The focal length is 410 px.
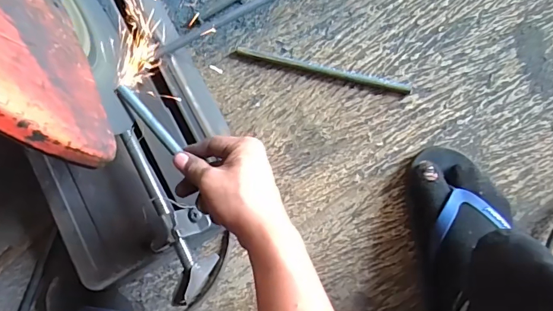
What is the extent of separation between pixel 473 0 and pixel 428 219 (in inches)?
11.93

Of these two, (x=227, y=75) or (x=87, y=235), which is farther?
(x=227, y=75)

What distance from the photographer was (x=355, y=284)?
54.3 centimetres

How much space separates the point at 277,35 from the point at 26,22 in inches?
14.80

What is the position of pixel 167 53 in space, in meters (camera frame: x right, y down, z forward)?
(-0.145, -0.135, 0.541)

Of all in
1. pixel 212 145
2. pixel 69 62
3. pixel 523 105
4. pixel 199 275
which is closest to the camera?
pixel 69 62

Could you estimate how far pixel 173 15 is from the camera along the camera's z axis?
618 mm

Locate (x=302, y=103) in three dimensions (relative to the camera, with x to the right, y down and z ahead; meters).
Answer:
(0.037, -0.074, 0.577)

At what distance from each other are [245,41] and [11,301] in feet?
1.736

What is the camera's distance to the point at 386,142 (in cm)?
55.3

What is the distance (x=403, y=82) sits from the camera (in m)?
0.554

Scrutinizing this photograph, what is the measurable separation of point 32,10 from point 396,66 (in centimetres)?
43.5

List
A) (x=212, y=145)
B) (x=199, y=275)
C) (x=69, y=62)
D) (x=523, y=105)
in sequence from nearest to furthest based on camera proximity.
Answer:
(x=69, y=62) → (x=212, y=145) → (x=199, y=275) → (x=523, y=105)

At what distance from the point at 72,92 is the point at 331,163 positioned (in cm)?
36.0

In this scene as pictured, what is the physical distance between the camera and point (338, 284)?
0.548m

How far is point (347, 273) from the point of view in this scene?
546 mm

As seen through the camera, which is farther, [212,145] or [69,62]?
[212,145]

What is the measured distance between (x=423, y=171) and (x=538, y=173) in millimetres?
147

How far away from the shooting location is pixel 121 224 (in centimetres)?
53.8

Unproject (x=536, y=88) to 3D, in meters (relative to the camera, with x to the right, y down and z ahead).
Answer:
(0.337, -0.087, 0.529)

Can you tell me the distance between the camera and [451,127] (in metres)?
0.542

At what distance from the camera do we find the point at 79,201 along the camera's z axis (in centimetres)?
55.1

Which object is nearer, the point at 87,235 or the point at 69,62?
the point at 69,62
